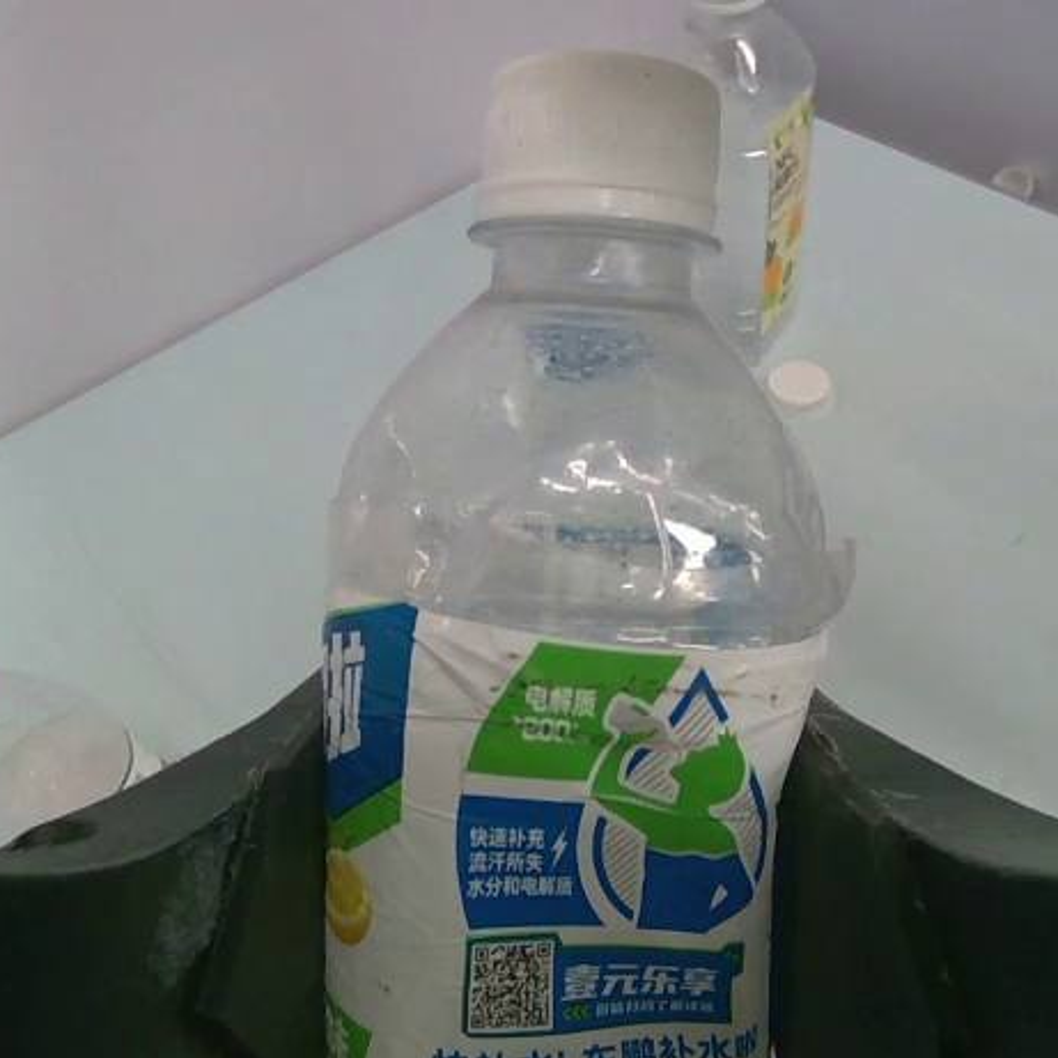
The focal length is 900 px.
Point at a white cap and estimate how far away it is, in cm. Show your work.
Location: (595, 136)
Endpoints: (487, 133), (718, 147)
Apparent size = √((718 - 487)² + (147 - 133)²) = 231 px
Physical size ≈ 2.8 cm
Depth = focal length × physical size / apparent size = 900 × 2.8 / 231 = 10.9 cm
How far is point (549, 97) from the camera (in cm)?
10.2
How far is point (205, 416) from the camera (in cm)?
62.7
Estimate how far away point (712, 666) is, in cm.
9.6
